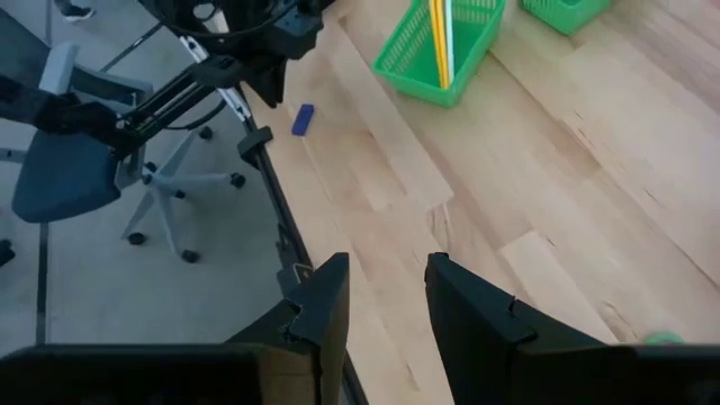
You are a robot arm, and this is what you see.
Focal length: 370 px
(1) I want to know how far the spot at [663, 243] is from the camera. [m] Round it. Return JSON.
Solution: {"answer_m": 0.33}
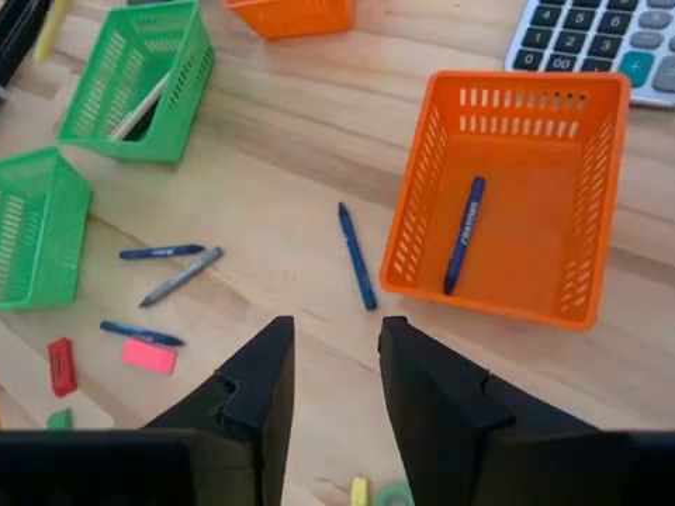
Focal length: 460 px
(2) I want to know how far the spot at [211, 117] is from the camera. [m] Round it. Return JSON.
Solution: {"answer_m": 0.43}
